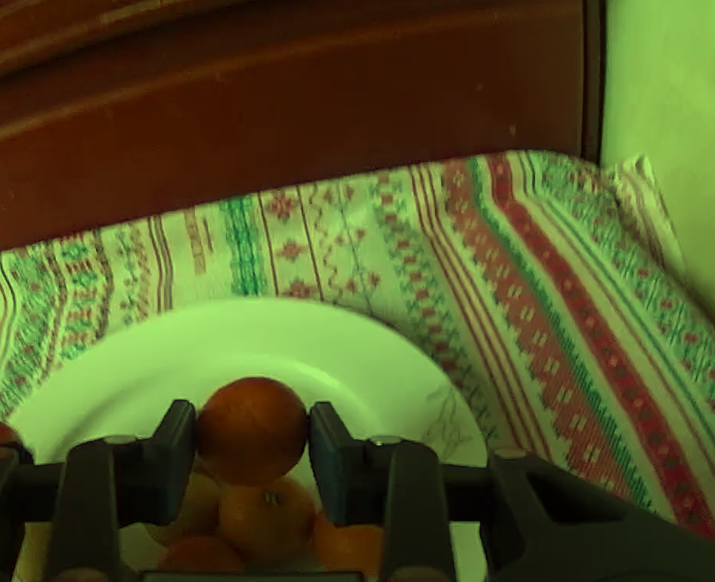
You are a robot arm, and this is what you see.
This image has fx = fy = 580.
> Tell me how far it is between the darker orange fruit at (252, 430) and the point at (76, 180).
Around 0.217 meters
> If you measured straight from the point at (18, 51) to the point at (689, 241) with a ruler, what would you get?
Around 0.367 meters
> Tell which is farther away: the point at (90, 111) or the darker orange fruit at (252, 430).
The point at (90, 111)
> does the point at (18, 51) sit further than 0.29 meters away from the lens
Nope
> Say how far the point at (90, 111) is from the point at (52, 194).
Around 0.055 meters
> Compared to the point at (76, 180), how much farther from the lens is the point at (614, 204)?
Around 0.047 meters
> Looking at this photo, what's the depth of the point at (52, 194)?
Around 0.281 meters
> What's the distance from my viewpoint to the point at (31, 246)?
Around 0.292 meters
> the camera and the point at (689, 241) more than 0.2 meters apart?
Yep
